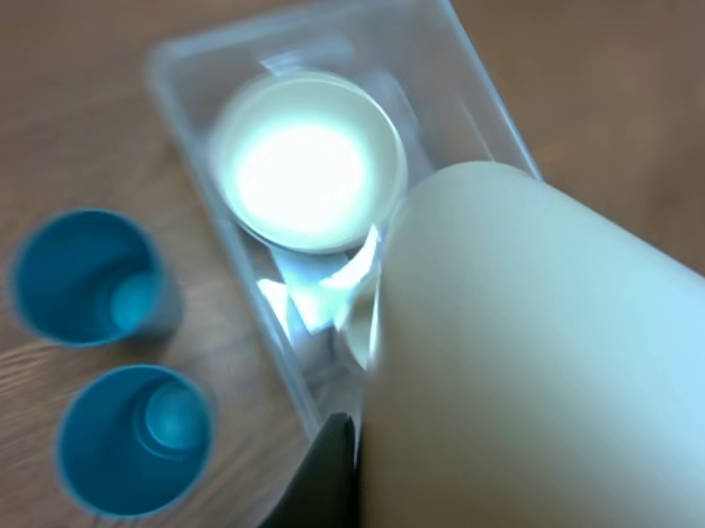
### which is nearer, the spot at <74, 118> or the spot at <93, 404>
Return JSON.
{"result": "spot at <93, 404>"}

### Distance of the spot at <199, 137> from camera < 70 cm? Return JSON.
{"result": true}

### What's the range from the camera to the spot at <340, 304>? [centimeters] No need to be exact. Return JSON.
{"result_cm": 50}

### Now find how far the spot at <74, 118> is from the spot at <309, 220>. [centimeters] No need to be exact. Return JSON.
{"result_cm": 27}

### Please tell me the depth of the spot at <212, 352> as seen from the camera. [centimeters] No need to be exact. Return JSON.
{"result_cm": 47}

